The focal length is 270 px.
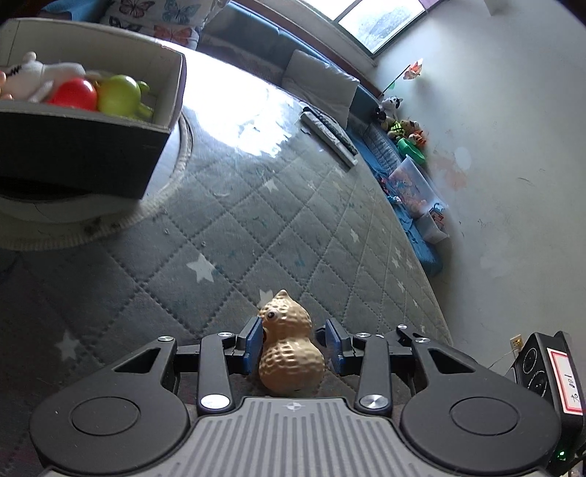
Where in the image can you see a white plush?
(40, 75)

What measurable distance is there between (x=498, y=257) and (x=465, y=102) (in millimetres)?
1298

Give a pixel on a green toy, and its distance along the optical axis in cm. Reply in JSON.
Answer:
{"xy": [119, 94], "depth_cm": 17.5}

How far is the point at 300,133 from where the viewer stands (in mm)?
474

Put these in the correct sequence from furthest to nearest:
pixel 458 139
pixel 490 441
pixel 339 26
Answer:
pixel 339 26
pixel 458 139
pixel 490 441

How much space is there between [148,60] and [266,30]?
5.492 feet

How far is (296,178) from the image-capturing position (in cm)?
36.6

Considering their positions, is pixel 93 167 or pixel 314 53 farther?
pixel 314 53

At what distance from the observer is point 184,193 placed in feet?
0.734

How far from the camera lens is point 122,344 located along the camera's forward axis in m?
0.133

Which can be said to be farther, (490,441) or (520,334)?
(520,334)

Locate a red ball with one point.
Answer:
(73,94)

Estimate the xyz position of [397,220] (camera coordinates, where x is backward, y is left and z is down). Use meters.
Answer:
(-0.564, -0.223, -0.083)

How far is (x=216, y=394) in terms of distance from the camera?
0.211 ft

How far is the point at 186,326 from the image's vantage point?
168mm

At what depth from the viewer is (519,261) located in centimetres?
138.1

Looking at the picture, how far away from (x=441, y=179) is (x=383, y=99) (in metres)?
1.049

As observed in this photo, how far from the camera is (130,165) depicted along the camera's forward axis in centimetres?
15.8

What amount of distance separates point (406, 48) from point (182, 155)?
120.48 inches

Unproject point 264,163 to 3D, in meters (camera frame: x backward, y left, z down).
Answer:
(-0.336, 0.040, -0.122)
